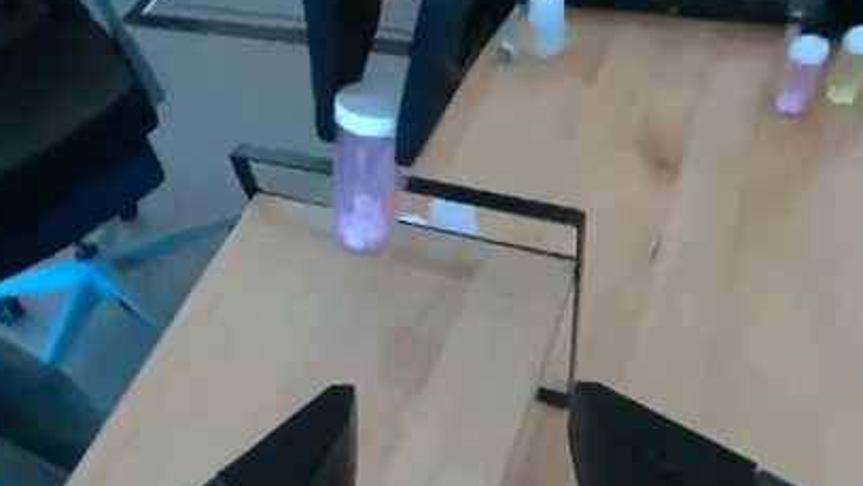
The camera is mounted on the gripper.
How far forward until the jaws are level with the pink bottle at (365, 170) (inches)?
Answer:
That'd be 6.1 inches.
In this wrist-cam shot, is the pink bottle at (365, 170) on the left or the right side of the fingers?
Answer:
My answer: left.
